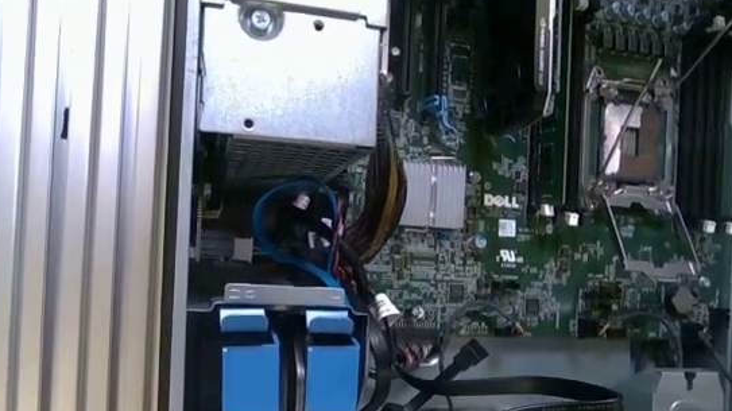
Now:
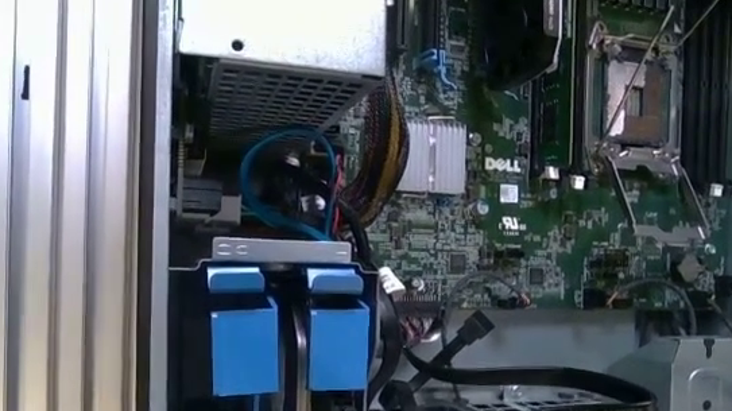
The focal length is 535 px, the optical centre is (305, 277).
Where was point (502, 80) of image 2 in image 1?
[499, 126]
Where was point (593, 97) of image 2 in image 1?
[590, 137]
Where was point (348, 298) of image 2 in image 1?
[341, 336]
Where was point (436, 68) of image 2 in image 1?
[438, 112]
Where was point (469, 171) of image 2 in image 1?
[469, 207]
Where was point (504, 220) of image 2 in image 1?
[502, 253]
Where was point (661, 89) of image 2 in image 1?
[656, 130]
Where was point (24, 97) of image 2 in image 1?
[63, 137]
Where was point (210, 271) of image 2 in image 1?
[222, 312]
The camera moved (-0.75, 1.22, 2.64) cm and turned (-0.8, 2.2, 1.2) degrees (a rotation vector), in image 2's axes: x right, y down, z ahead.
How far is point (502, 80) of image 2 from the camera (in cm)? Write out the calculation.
Match in image 1: (499, 126)
Lens distortion: small
With the camera's turn undone = (499, 126) rotated by (0.8, -2.2, -1.2) degrees = (474, 116)
Shift in y = 116 - 80 = 36 px
Pixels from centre = 116 - 277 = -161 px
Depth = (focal length * move down - pixels from centre * move ahead) / shift = (535 * 1.22 - (-161) * 2.64) / 36 = (652.7 - (-425.04)) / 36 = 1077.74 / 36 = 29.9 cm
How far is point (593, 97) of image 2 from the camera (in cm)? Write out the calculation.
Match in image 1: (590, 137)
Lens distortion: small
With the camera's turn undone = (590, 137) rotated by (0.8, -2.2, -1.2) degrees = (562, 126)
Shift in x = 562 - 593 = -31 px
Pixels from centre = 562 - 305 = 257 px
Depth = (focal length * move right - pixels from centre * move ahead) / shift = (535 * (-0.75) - 257 * 2.64) / (-31) = (-401.25 - 678.48) / (-31) = -1079.73 / (-31) = 34.8 cm
